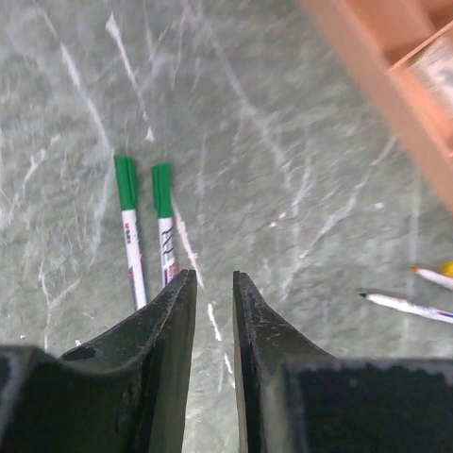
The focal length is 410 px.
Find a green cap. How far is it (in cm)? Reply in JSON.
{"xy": [161, 197], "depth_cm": 30.2}
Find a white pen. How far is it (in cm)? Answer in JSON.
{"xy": [376, 297], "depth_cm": 33.5}
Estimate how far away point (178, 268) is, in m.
0.31
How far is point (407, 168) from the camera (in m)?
0.34
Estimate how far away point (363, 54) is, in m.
0.30
